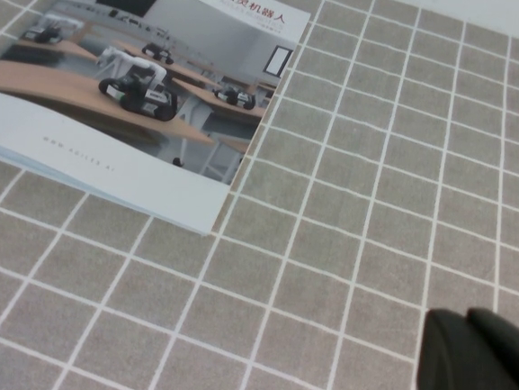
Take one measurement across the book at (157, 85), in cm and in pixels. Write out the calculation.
Real size ~ 20.9 cm
Edge pixels: (24, 33), (258, 125)
Size in the image = sqrt((258 - 24)**2 + (125 - 33)**2) = 251 px
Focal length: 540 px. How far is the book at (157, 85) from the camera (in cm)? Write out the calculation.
Depth = focal length * real size / size in the image = 540 * 20.9 / 251 = 45.0 cm
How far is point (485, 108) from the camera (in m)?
0.51
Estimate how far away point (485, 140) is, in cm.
48.4
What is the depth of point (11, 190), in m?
0.38
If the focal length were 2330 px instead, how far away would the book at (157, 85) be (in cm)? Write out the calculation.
Depth = focal length * real size / size in the image = 2330 * 20.9 / 251 = 194.0 cm
